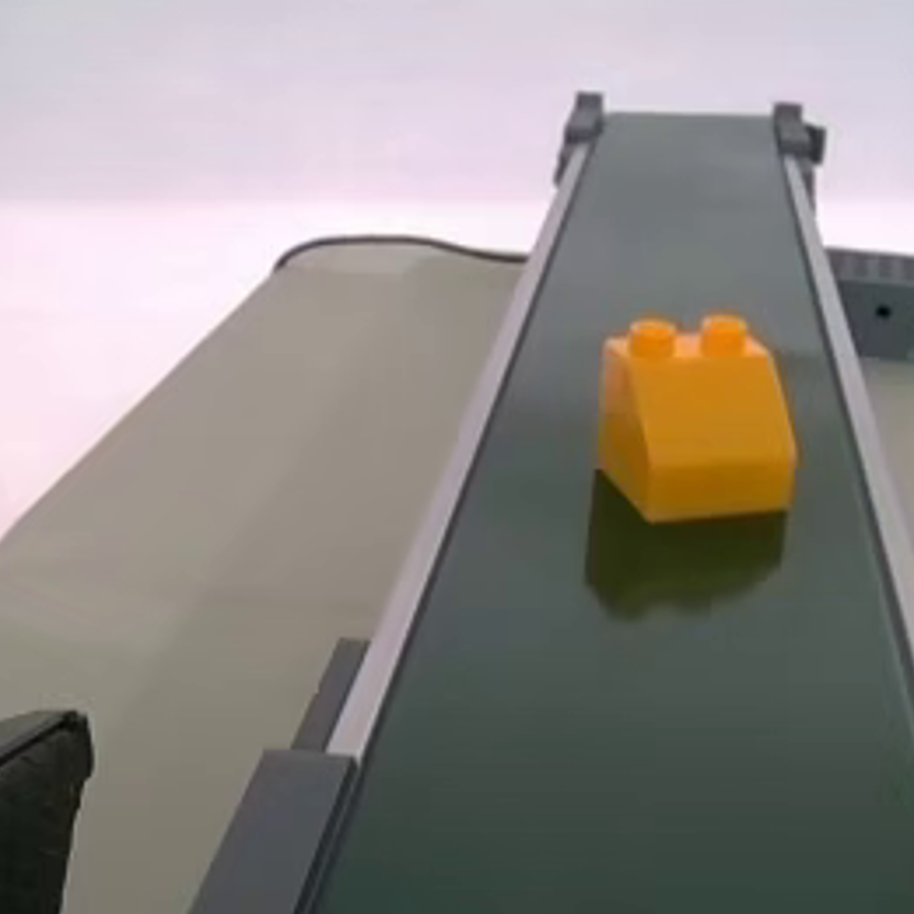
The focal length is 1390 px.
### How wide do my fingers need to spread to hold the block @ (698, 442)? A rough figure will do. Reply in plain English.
The block @ (698, 442) has a width of 4 cm.

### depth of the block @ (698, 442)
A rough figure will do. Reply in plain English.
In this image, the depth of the block @ (698, 442) is roughly 26 cm.

